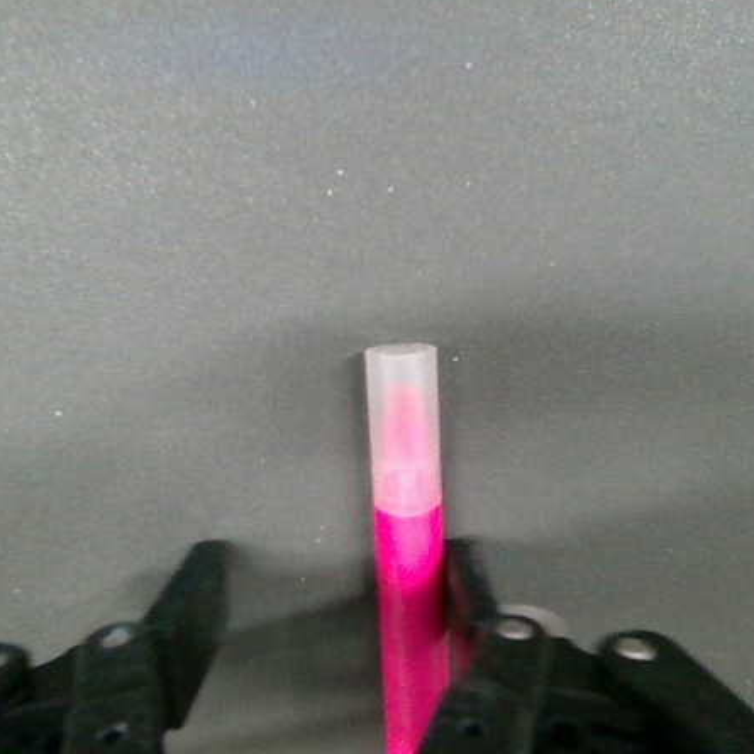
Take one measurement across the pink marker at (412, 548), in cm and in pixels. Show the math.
True size ≈ 1.5 cm
Opposite edges: (376, 550), (442, 547)
Size in the image = √((442 - 376)² + (550 - 547)²) = 66 px
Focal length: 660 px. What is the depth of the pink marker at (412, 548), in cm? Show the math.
Distance from the camera = focal length · true size / size in the image = 660 · 1.5 / 66 = 15.0 cm
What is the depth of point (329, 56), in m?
0.135
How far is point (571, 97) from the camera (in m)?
0.138
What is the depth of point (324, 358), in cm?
14.5
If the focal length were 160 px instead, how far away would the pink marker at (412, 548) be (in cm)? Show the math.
Distance from the camera = focal length · true size / size in the image = 160 · 1.5 / 66 = 3.6 cm
